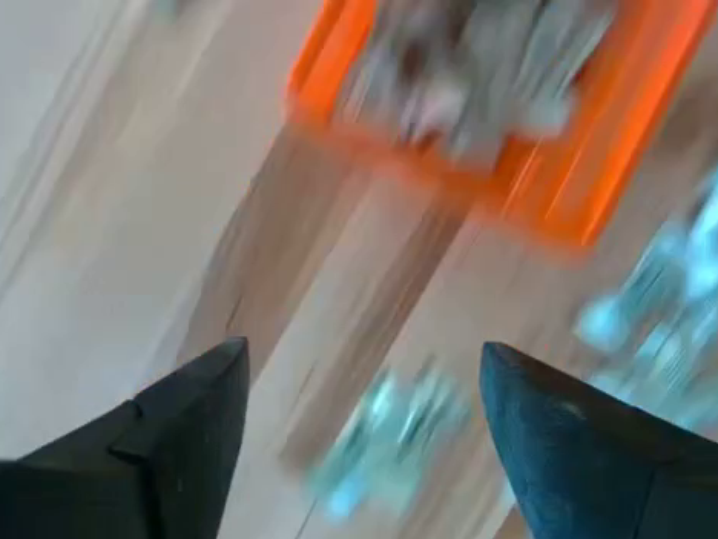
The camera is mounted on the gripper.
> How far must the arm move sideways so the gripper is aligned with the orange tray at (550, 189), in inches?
Right: 3.0 in.
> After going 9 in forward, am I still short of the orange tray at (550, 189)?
No.
